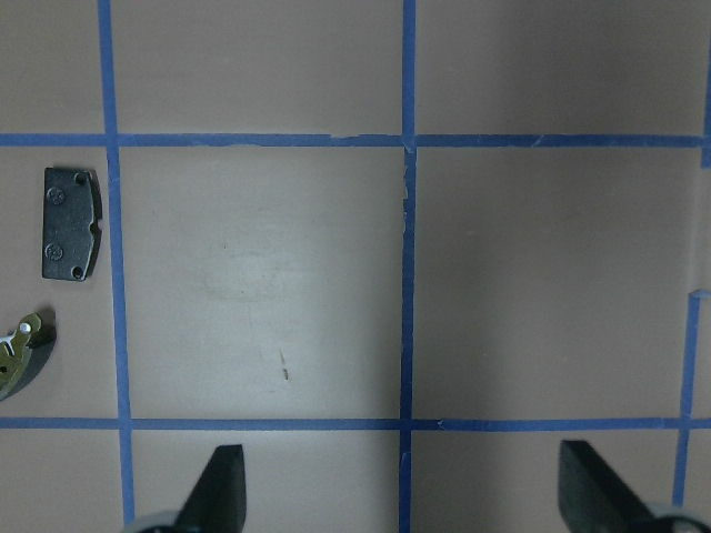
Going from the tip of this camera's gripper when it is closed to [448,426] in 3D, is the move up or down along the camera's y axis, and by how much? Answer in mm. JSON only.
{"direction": "down", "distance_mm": 79}

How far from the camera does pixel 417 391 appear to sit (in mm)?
440

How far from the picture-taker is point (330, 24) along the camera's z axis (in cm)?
40.4

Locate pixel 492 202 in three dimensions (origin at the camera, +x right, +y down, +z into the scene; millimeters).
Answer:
(110, -54, 421)

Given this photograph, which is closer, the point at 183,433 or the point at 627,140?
the point at 627,140

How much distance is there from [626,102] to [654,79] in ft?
0.095

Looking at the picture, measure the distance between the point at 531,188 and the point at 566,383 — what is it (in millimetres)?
169

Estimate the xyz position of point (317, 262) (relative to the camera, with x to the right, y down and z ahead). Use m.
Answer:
(-0.034, -0.005, 0.427)

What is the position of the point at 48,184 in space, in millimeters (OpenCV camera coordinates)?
(-247, -67, 410)

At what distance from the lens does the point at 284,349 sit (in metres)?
0.435

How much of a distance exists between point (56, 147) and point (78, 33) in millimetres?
91

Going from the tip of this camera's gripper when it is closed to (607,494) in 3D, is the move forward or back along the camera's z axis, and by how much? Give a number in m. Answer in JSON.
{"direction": "back", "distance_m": 0.044}

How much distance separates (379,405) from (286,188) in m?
0.200

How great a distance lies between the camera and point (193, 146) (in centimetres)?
41.5

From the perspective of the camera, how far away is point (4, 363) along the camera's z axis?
416 mm

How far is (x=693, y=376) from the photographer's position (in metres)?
0.439

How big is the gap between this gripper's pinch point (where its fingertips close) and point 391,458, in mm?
306

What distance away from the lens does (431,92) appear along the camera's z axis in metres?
0.410

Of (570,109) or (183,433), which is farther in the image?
(183,433)

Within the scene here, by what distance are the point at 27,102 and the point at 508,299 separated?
42.1 cm

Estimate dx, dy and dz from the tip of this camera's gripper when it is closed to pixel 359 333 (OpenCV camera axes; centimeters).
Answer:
(-1.2, -0.3, 27.3)

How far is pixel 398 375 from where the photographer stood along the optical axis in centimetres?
43.8

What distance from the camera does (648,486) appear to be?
1.481ft

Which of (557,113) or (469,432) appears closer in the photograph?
(557,113)

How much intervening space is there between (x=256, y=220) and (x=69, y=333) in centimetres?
18.5
